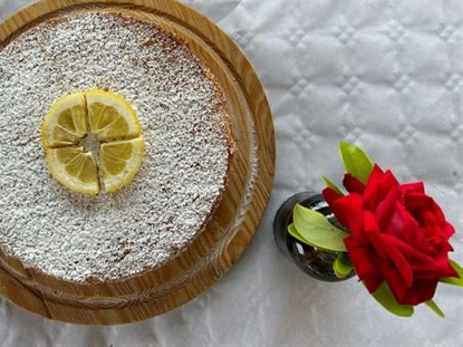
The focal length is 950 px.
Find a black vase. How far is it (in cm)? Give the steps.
Pixel: (301, 249)
Edges: (290, 198), (322, 280)
Apparent span = sqrt((322 - 290)^2 + (280 - 198)^2) = 88 px
Real span: about 7.3 cm
Distance = focal length * real span / apparent span = 950 * 7.3 / 88 = 78.8 cm
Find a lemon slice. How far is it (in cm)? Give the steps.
Pixel: (121, 162)
Edges: (105, 189), (137, 137)
Apparent span = sqrt((137 - 105)^2 + (189 - 137)^2) = 61 px
Real span: about 4.8 cm
Distance = focal length * real span / apparent span = 950 * 4.8 / 61 = 74.8 cm
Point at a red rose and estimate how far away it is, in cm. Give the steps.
Pixel: (394, 235)
Edges: (348, 174), (434, 291)
Apparent span = sqrt((434 - 348)^2 + (291 - 174)^2) = 145 px
Real span: about 10.5 cm
Distance = focal length * real span / apparent span = 950 * 10.5 / 145 = 68.8 cm
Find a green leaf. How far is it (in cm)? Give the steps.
Pixel: (318, 230)
Edges: (293, 211), (346, 250)
Apparent span = sqrt((346 - 293)^2 + (250 - 211)^2) = 66 px
Real span: about 5.0 cm
Distance = focal length * real span / apparent span = 950 * 5.0 / 66 = 72.0 cm
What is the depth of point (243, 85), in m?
0.79
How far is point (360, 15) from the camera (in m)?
0.84
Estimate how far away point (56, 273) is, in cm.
76.4
